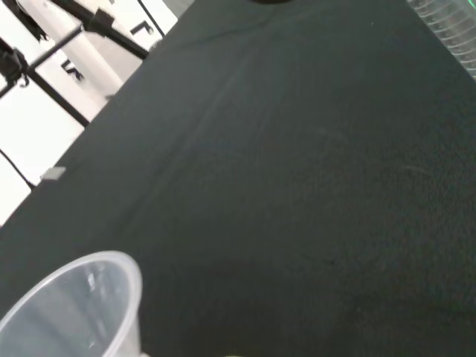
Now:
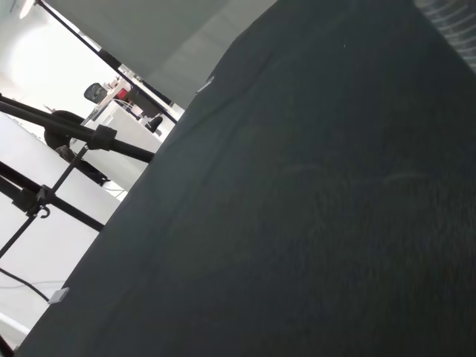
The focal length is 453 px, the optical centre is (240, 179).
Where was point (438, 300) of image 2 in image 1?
[432, 263]
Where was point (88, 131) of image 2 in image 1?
[88, 13]
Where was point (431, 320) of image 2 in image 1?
[426, 274]
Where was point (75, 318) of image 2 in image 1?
[83, 199]
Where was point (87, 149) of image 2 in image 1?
[82, 31]
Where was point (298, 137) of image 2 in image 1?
[324, 100]
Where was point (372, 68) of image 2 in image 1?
[399, 59]
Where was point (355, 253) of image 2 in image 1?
[374, 216]
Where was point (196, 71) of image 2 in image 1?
out of view
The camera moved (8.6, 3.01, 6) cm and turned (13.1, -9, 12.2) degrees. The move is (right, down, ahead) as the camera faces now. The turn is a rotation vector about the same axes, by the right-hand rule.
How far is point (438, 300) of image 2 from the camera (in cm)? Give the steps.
Match in image 1: (432, 263)
Lens distortion: small
Corrected for the turn = (432, 263) rotated by (-13.1, 9, -12.2) degrees = (567, 330)
Parallax in x = 567 - 438 = 129 px
Pixels from centre = 567 - 240 = 327 px
Depth = (focal length * move right - pixels from centre * move ahead) / parallax = (453 * 8.6 - 327 * 6) / 129 = (3895.8 - 1962) / 129 = 1933.8 / 129 = 15.0 cm
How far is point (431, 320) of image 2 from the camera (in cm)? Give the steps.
Match in image 1: (426, 274)
Lens distortion: small
Corrected for the turn = (426, 274) rotated by (-13.1, 9, -12.2) degrees = (564, 345)
Parallax in x = 564 - 431 = 133 px
Pixels from centre = 564 - 240 = 324 px
Depth = (focal length * move right - pixels from centre * move ahead) / parallax = (453 * 8.6 - 324 * 6) / 133 = (3895.8 - 1944) / 133 = 1951.8 / 133 = 14.7 cm
